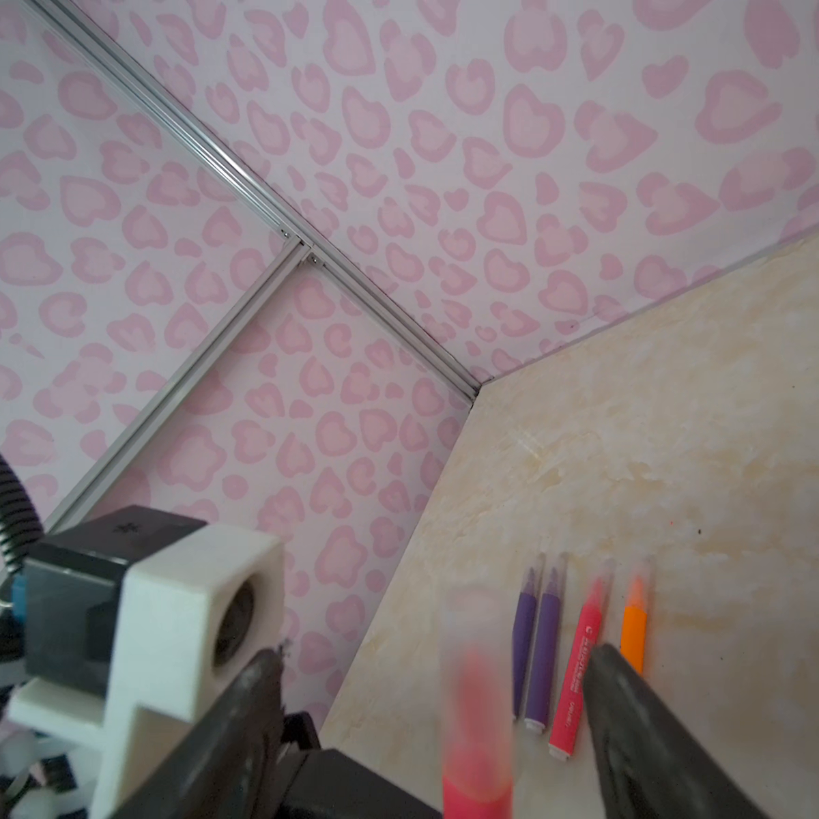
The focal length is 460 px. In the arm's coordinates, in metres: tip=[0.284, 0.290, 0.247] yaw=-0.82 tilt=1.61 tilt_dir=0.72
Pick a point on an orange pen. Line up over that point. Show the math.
Orange pen: pixel (636, 624)
Spot straight below the gripper: (459, 695)
Gap right in the image ≈ -0.033 m (measured parallel to the ground, though from here the point appears right of the landing spot)
Gap up in the image ≈ 0.169 m
Image right, in the arm's axes = (cos(yaw), sin(yaw)) = (cos(-0.82), sin(-0.82)) = (0.682, -0.731)
Image up, in the arm's axes = (-sin(yaw), cos(yaw)) = (0.731, 0.682)
Move = gap right × image right + gap up × image up = -0.033 × (0.682, -0.731) + 0.169 × (0.731, 0.682) = (0.101, 0.139) m
Target = tip + move = (0.284, 0.290) + (0.101, 0.139) = (0.385, 0.429) m
Distance to move = √(0.101² + 0.139²) = 0.172 m
Lined up before moving (within 0.02 m)? 0.172 ≥ 0.02, so no
